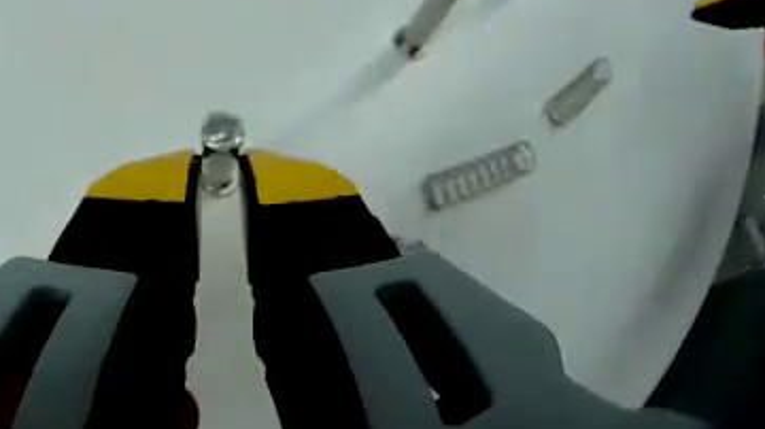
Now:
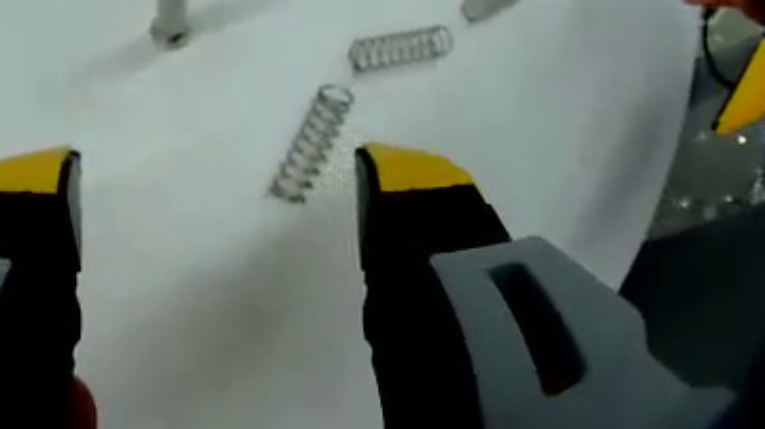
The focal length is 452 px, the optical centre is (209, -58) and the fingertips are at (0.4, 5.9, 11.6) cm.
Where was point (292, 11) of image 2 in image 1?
[357, 138]
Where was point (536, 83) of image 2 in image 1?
[615, 184]
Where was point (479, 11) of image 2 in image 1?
[564, 112]
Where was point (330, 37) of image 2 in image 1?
[399, 170]
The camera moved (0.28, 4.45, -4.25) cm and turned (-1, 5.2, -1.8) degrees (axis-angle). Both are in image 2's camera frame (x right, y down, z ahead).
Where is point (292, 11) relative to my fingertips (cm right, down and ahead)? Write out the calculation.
In image 1: (357, 138)
Lens distortion: too large to triangulate
Estimated depth ≈ 21.0 cm
Right of the camera = (x - centre x) × depth / focal length = (292 - 209) × 21.0 / 452 = 3.9 cm
Down from the camera = (y - centre y) × depth / focal length = (11 - (-58)) × 21.0 / 452 = 3.2 cm
Offset = (right, down, depth) - fingertips = (3.9, 3.2, 21.0) - (0.4, 5.9, 11.6) = (3.5, -2.7, 9.4) cm
Between the fingers? no
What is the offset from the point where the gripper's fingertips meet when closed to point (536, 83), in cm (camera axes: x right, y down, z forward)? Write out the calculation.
In image 1: (615, 184)
Lens distortion: too large to triangulate
Estimated depth ≈ 19.1 cm
Right of the camera ≈ 17.9 cm
Down from the camera ≈ 7.7 cm
Offset = (right, down, depth) - fingertips = (17.9, 7.7, 19.1) - (0.4, 5.9, 11.6) = (17.5, 1.8, 7.5) cm
Between the fingers? no
